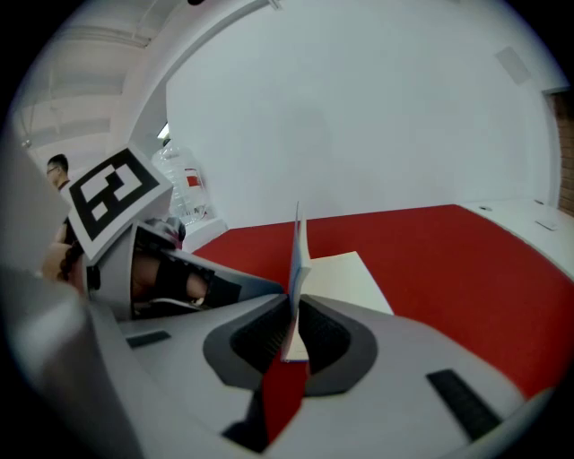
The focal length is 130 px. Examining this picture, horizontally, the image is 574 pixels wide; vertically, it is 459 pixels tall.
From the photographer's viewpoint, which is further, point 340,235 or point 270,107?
point 270,107

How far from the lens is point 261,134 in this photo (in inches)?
21.19

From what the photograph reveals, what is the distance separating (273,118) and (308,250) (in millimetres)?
569

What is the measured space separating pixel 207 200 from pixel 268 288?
33.46 inches

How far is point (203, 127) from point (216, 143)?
0.169 meters

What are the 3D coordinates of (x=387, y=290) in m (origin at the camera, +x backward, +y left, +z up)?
(-0.180, -0.160, -0.103)

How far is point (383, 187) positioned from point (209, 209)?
0.933 metres

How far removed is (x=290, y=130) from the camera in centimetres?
49.8

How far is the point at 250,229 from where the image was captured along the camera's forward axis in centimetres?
68.6

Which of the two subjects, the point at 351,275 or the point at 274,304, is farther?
the point at 351,275

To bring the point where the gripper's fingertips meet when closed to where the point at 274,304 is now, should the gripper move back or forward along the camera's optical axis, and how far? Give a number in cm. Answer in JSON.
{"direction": "back", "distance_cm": 2.3}

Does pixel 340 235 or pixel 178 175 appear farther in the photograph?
pixel 178 175

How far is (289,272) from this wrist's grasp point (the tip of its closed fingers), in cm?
19.2

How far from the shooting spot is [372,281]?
20.8 centimetres

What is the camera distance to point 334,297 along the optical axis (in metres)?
0.200

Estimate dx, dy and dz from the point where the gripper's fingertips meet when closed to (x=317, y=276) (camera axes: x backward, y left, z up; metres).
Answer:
(-0.148, -0.061, -0.043)

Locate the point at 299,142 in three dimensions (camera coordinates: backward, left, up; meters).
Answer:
(-0.508, -0.040, 0.352)

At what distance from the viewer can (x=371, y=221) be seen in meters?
0.433

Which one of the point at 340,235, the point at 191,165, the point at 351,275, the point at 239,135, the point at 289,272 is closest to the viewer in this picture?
the point at 351,275

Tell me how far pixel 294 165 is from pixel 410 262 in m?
0.523

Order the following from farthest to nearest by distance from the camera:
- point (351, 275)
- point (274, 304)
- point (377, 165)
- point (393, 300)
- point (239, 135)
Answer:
point (239, 135)
point (377, 165)
point (351, 275)
point (393, 300)
point (274, 304)

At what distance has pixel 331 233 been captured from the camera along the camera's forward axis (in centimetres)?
42.8

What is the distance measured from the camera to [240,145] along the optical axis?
58.8 centimetres

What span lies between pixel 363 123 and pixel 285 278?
0.594 m

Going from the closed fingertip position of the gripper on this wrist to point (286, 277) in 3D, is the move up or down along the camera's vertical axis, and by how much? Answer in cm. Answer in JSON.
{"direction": "down", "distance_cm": 5.3}

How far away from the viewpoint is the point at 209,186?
29.34 inches

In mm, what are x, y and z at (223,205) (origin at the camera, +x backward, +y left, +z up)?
(-758, 392, 133)
